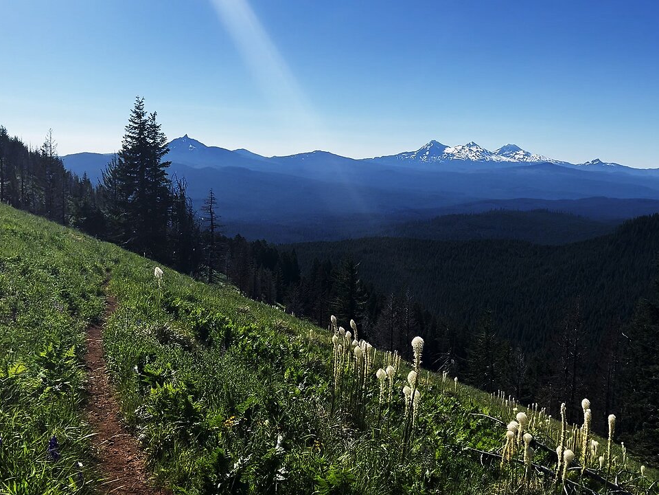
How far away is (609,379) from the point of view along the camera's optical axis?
5574 cm

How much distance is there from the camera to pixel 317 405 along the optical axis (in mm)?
6261

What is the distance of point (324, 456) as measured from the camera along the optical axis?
4.59m

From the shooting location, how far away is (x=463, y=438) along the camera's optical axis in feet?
22.3

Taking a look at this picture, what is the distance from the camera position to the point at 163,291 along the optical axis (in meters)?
12.9

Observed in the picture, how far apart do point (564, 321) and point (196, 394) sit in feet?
205

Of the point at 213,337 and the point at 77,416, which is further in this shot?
the point at 213,337

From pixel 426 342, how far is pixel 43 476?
76.1m

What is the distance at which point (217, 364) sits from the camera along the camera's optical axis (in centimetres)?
733

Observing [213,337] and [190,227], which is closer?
[213,337]

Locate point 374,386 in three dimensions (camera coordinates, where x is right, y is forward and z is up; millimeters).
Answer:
(851, 8155, -2688)

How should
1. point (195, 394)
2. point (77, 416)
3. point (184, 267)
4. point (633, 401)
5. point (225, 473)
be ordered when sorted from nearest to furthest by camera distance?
point (225, 473), point (77, 416), point (195, 394), point (633, 401), point (184, 267)

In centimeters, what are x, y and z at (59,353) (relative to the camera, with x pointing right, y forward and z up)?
(-424, 627, -166)

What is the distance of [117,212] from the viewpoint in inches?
1568

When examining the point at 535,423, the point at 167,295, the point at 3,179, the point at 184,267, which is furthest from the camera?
the point at 3,179

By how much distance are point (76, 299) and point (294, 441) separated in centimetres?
795

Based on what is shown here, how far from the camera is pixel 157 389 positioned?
5.37 metres

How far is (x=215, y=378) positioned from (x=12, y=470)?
317 centimetres

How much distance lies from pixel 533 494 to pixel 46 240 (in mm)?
17132

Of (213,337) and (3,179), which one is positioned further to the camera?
(3,179)

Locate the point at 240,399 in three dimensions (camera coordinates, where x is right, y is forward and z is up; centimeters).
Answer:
(-127, 583, -216)

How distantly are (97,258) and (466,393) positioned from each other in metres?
14.4

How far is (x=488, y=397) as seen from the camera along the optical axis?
14.8m
